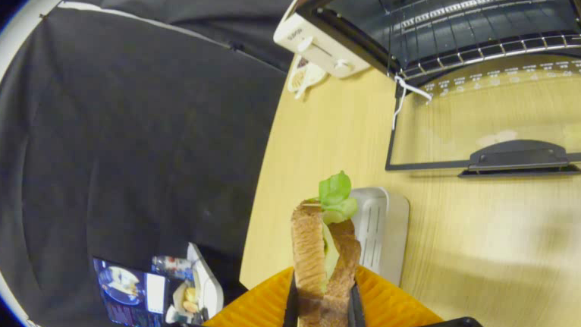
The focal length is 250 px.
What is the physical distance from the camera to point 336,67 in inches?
16.03

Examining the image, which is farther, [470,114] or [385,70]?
[385,70]

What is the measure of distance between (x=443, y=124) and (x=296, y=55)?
22.22 inches

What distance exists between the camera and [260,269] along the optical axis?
0.441 metres

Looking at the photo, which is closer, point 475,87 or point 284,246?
point 475,87

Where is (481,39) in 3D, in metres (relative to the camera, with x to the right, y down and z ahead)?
(0.197, -0.163, 0.175)

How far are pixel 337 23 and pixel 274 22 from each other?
0.650m

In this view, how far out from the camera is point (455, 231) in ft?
0.668

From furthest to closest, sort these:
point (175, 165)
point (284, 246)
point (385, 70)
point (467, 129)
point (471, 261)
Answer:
1. point (175, 165)
2. point (284, 246)
3. point (385, 70)
4. point (467, 129)
5. point (471, 261)

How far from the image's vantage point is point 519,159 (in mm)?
140

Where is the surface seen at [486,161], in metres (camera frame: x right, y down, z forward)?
(0.168, -0.005, 0.166)

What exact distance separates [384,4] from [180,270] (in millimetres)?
1107

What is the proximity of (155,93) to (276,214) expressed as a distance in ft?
2.370

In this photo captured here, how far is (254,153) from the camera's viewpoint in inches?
40.34

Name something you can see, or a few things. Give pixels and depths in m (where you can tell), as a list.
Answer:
- sandwich (324, 267): 0.109 m
- white boxy appliance (318, 47): 0.357 m
- toaster oven (455, 1)
- bench (515, 252): 0.142 m
- dark curved handle (519, 157): 0.140 m
- crinkled green lettuce leaf (336, 196)

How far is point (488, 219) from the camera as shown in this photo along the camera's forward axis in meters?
0.180

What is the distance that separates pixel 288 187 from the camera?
18.58 inches

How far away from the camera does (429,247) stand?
21.9 centimetres
